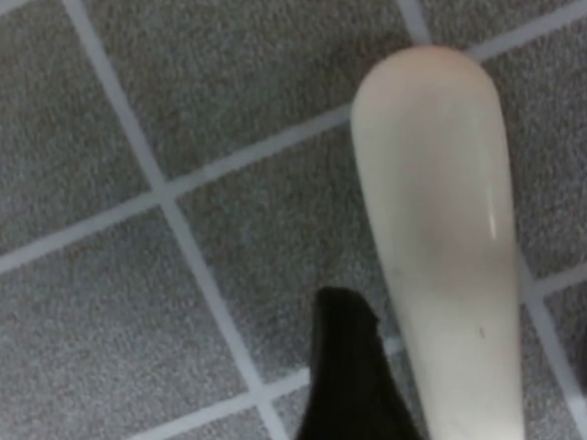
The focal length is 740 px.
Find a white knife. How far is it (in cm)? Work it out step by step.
Location: (442, 244)
Edges: (378, 254), (515, 237)
Span in the image = √((515 − 378)² + (254 − 237)²) = 138 px
Actual span ≈ 2.1 cm
Distance = focal length × actual span ÷ span in the image = 740 × 2.1 ÷ 138 = 11.3 cm
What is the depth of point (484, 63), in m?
0.124
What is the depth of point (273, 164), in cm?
12.9
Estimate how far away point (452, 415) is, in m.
0.121
